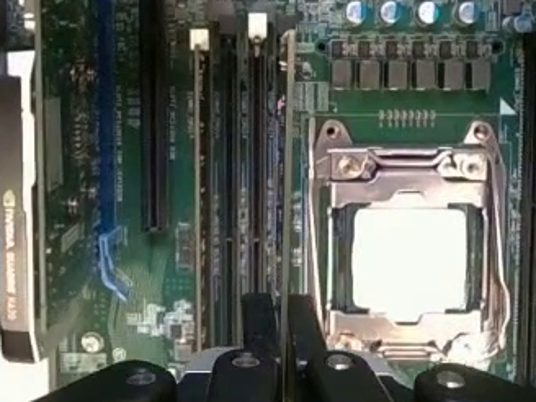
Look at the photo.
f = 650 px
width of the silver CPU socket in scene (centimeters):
7
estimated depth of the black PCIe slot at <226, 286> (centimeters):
24
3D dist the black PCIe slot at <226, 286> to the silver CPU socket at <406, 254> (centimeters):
7
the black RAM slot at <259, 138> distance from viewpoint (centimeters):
24
